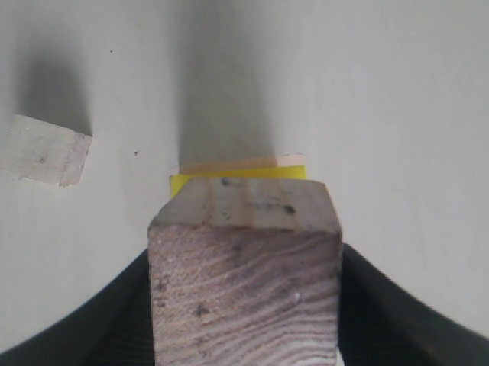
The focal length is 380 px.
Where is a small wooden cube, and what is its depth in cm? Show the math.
Pixel: (43, 152)
Endpoints: (36, 179), (52, 124)
Span in the image = sqrt((52 - 36)^2 + (179 - 124)^2) = 57 px
True span: about 3.8 cm
Depth = focal length * true span / span in the image = 380 * 3.8 / 57 = 25.3 cm
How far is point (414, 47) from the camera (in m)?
0.327
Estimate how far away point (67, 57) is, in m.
0.294
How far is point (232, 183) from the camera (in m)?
0.118
